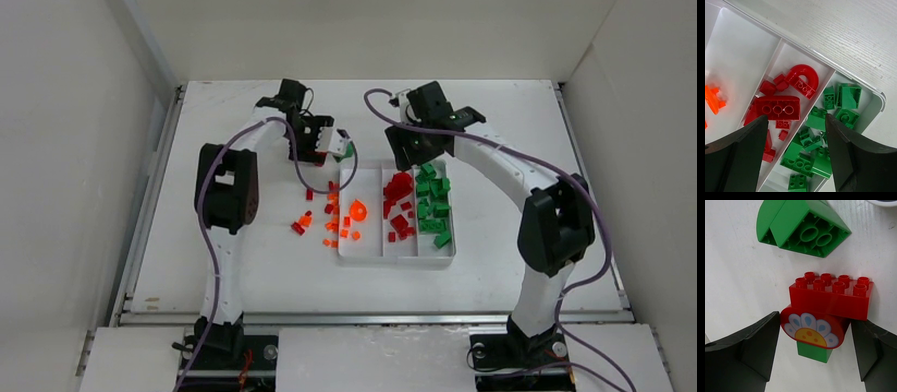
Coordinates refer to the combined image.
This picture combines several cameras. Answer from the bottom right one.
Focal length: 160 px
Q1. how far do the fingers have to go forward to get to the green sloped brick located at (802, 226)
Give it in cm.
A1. 1.2 centimeters

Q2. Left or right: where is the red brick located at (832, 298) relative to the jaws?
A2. Right

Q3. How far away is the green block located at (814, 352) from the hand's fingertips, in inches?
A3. 1.4 inches

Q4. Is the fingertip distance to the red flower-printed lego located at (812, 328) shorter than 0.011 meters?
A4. No

